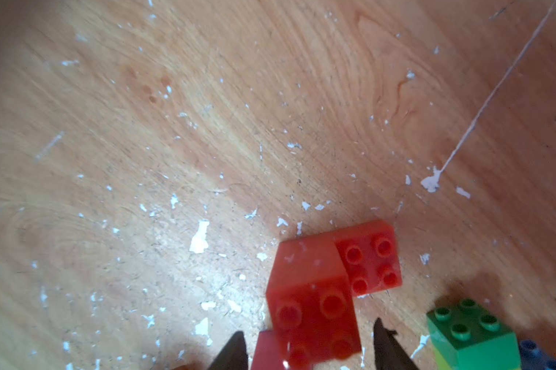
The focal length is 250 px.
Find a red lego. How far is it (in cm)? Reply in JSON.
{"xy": [309, 296], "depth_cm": 9.1}
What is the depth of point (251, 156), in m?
0.139
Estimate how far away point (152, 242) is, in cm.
14.3
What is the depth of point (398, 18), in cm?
13.3
